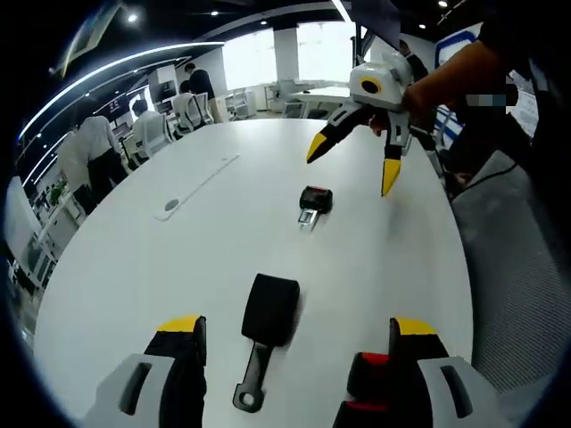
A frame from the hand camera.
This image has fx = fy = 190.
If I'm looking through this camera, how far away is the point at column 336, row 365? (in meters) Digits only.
0.157

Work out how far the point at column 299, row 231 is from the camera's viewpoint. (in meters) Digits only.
0.292

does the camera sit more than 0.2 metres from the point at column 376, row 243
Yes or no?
yes

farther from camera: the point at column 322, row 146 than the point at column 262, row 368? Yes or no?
yes

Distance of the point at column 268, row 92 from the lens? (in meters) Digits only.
3.750

